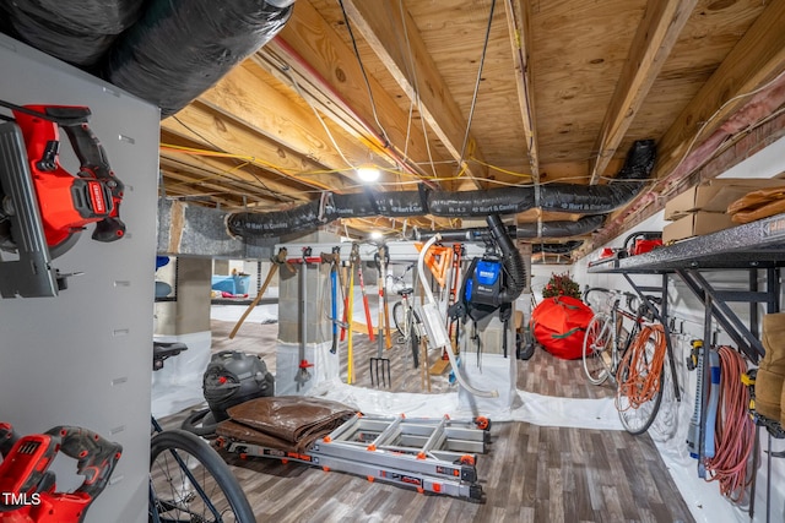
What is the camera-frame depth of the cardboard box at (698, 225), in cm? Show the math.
Edge pixels: (662, 232), (729, 216)
Actual span across the line of sight ~ 21.9 cm
Apparent span = sqrt((729 - 662)**2 + (232 - 216)**2) = 69 px
Focal length ~ 400 px
Depth = focal length * actual span / apparent span = 400 * 21.9 / 69 = 127.0 cm
